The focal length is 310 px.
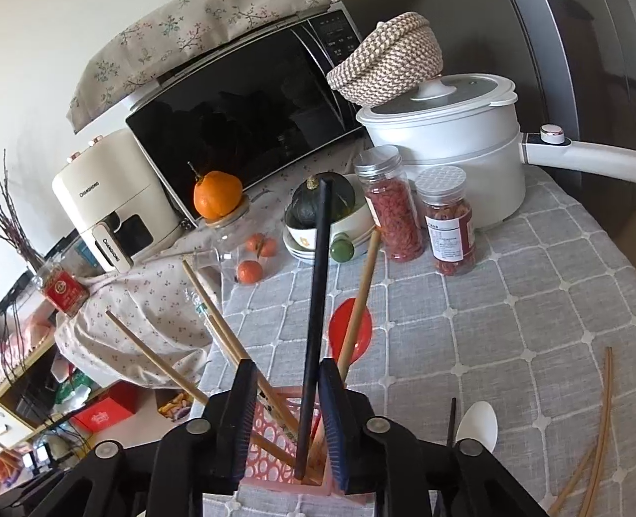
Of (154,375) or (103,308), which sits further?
(154,375)

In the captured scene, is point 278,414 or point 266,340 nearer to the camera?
point 278,414

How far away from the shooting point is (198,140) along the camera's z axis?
1.576 feet

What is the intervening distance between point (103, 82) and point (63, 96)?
1.498 ft

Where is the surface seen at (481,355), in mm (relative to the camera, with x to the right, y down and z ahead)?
(160, 88, 257)

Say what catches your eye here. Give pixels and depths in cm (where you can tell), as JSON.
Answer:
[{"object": "pink holder", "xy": [287, 458]}, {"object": "short dark stick", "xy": [452, 420], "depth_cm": 21.9}, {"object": "white spoon", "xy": [479, 425], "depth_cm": 19.6}, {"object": "black chopstick", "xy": [317, 298]}]

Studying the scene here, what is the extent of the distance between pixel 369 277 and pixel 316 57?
1.615 ft

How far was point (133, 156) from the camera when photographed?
0.54 metres

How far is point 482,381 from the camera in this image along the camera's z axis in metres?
0.24

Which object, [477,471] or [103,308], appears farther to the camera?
[103,308]

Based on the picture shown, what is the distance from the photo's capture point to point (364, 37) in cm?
47.3

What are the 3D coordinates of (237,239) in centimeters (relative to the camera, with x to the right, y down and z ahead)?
(-13.1, -3.2, 48.8)

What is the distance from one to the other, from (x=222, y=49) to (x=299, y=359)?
1.676 feet

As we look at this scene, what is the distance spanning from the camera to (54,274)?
0.54 metres

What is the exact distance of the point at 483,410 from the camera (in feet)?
0.66

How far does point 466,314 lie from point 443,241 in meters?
0.08

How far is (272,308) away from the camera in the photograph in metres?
0.44

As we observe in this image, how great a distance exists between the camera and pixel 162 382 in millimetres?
628
